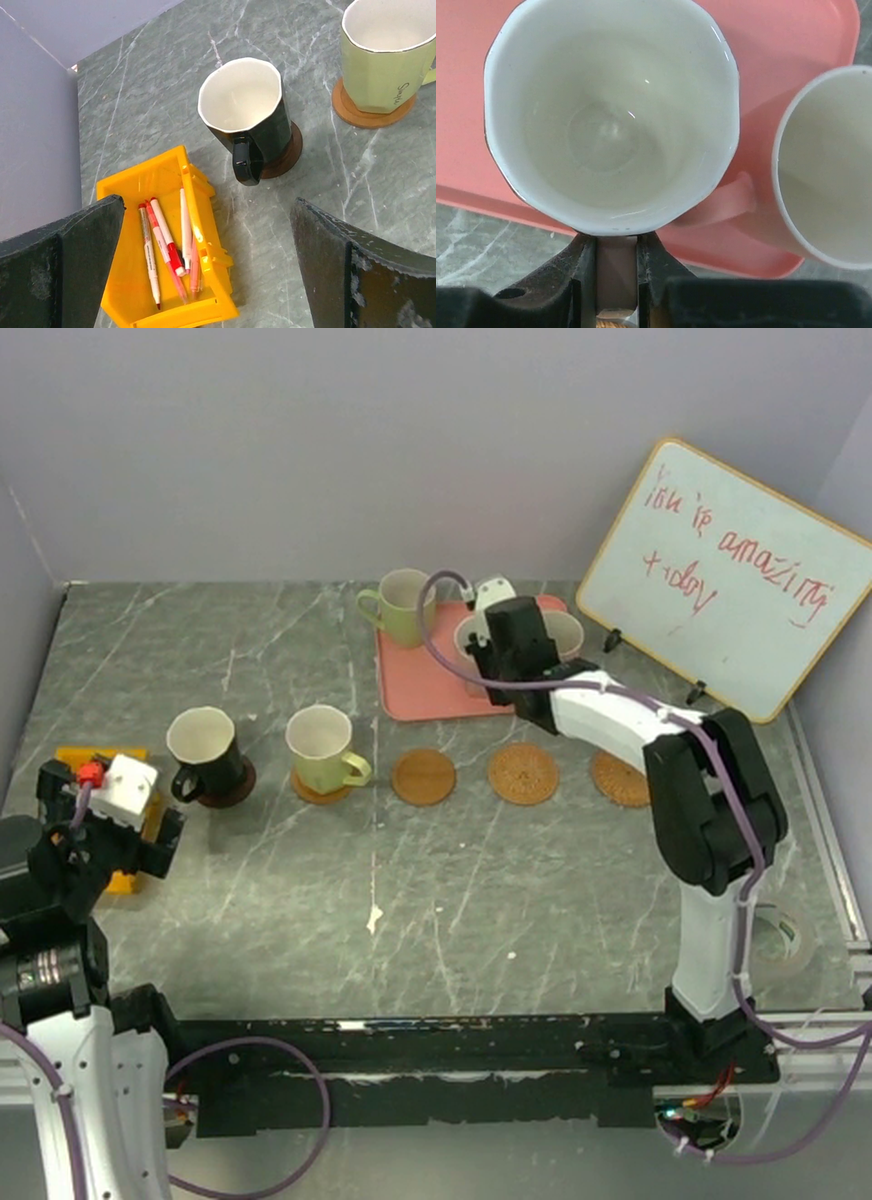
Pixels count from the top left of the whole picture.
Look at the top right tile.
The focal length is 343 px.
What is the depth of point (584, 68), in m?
0.129
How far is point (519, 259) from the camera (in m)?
0.211
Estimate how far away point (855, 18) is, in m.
0.244
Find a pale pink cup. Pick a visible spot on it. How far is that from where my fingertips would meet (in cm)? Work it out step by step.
Where the fingertips would meet: pixel (621, 230), depth ≈ 14.9 cm
Pale pink cup: pixel (858, 170), depth ≈ 17.6 cm
Forward = object depth − fingertip depth = 17.6 − 14.9 = 2.7 cm
Right of the fingertips ≈ 12.2 cm
Down from the fingertips ≈ -2.8 cm
Total distance = √(forward² + right² + down²) = √(2.7² + 12.2² + (-2.8)²) = 12.8 cm
